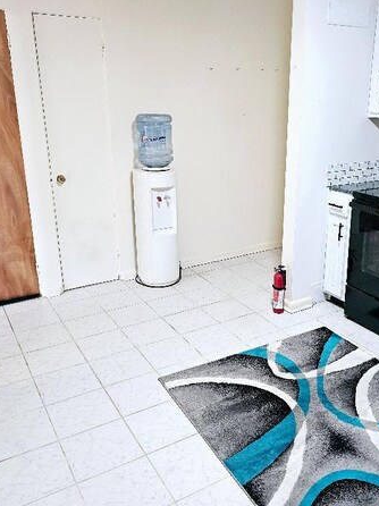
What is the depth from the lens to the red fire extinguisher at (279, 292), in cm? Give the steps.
Opposite edges: (279, 265), (278, 313)
Actual span across the view: about 35.9 cm
Span in pixels = sqrt((279 - 278)^2 + (313 - 265)^2) = 48 px
Focal length: about 460 px
Depth = focal length * actual span / span in pixels = 460 * 35.9 / 48 = 344.0 cm
